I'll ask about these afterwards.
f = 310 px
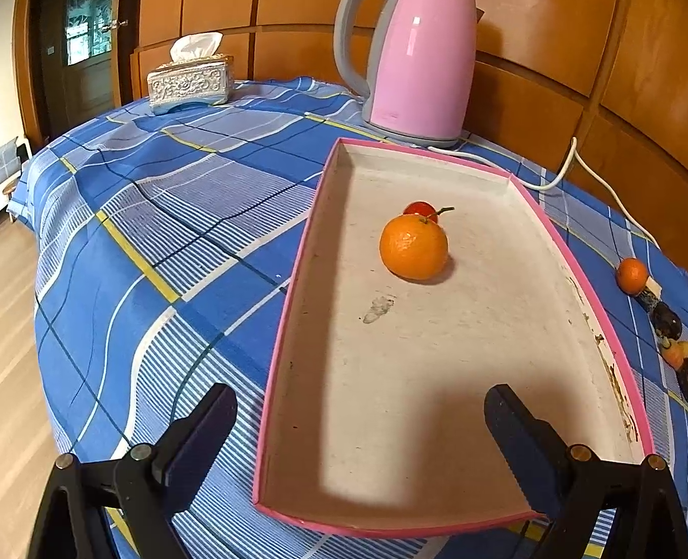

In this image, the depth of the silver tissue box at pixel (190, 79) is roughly 0.451m.
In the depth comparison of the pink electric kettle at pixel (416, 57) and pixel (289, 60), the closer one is the pink electric kettle at pixel (416, 57).
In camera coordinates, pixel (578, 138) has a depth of 0.378m.
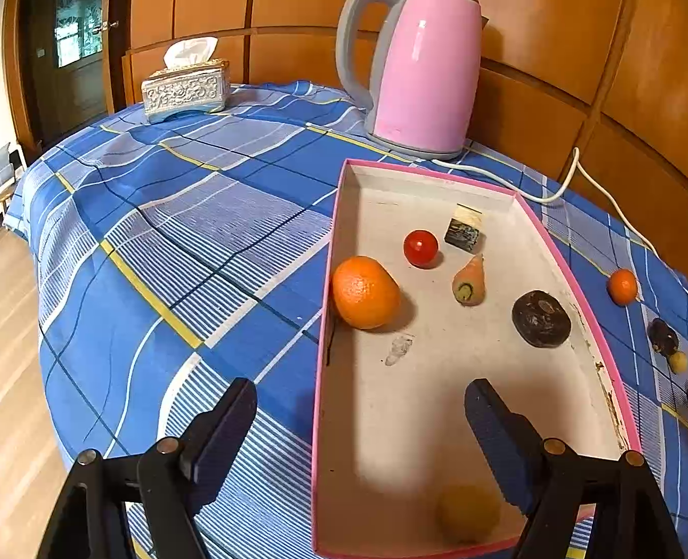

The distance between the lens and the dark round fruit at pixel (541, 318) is 0.170m.
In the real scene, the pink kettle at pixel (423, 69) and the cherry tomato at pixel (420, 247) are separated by 0.243m, point to point.
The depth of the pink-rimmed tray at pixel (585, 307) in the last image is 0.177m.
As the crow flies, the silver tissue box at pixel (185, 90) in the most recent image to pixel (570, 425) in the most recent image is 0.694m.
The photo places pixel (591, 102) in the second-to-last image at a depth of 0.328m.
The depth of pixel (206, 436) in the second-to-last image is 0.079m.
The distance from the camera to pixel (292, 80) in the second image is 0.617m.
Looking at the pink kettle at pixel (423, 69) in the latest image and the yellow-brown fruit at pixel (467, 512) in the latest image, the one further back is the pink kettle.
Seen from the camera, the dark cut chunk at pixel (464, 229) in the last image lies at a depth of 0.228m.
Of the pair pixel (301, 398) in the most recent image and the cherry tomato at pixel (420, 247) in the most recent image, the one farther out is the cherry tomato at pixel (420, 247) in the most recent image.
